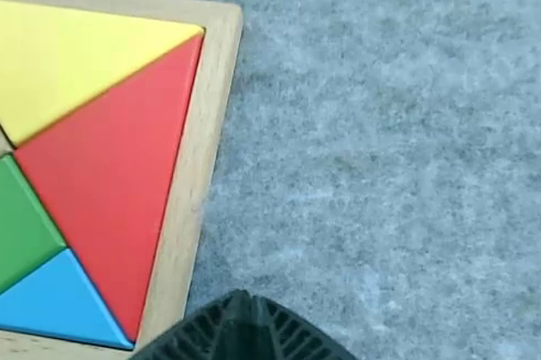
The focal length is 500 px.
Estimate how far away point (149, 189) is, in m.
0.143
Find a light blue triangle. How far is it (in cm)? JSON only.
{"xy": [56, 304], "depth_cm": 13.5}
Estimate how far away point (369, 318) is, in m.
0.141
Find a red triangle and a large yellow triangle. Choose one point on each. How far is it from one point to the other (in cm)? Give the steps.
Red triangle: pixel (98, 167), depth ≈ 14.5 cm
Large yellow triangle: pixel (38, 60), depth ≈ 15.4 cm
Offset across the image ≈ 4.0 cm
Depth offset = 15.4 − 14.5 = 0.9 cm
Total distance = √(offset across the image² + depth offset²) = √(4.0² + 0.9²) = 4.1 cm
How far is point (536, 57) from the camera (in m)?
0.160
